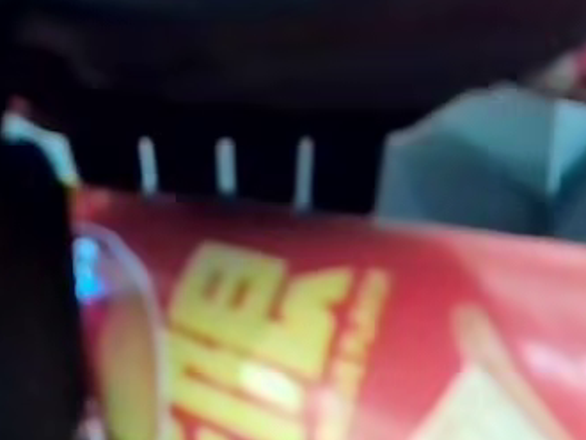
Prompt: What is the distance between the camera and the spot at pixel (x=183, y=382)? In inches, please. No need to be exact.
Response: 3 in

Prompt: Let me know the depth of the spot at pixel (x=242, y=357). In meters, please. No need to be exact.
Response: 0.07 m

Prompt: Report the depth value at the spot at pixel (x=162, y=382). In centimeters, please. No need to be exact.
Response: 8 cm

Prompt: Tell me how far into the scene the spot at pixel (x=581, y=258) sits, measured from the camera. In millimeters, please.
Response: 70 mm

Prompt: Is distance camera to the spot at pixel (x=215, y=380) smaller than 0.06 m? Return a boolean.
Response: false

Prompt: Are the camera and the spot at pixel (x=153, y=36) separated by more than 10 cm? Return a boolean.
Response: false

